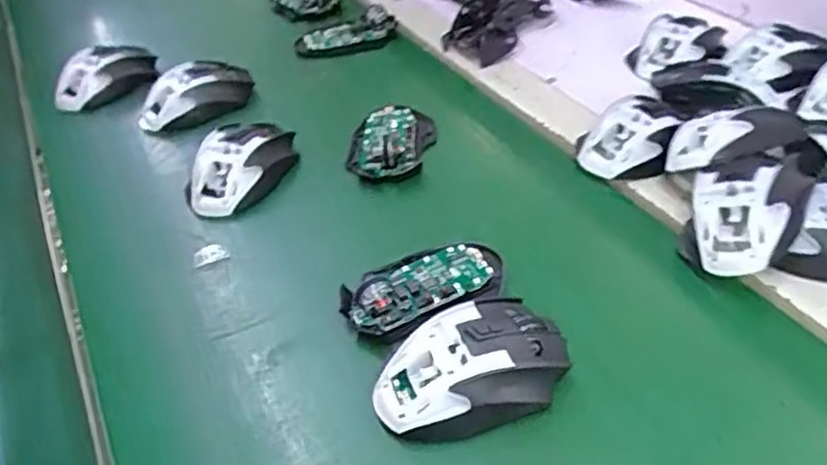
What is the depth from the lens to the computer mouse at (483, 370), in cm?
40.2
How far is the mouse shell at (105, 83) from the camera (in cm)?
72.1
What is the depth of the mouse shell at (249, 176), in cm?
58.1
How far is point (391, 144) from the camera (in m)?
0.597
